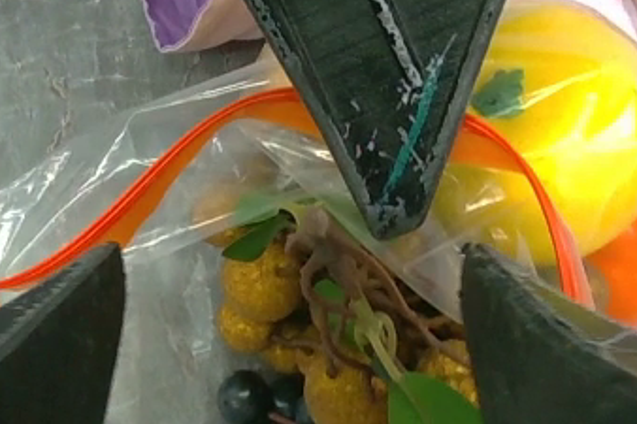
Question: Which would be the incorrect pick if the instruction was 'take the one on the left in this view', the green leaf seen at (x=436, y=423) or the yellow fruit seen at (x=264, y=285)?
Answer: the green leaf

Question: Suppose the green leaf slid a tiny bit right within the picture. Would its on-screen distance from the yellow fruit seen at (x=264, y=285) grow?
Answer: yes

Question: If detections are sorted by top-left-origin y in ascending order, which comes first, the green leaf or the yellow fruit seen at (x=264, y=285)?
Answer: the yellow fruit

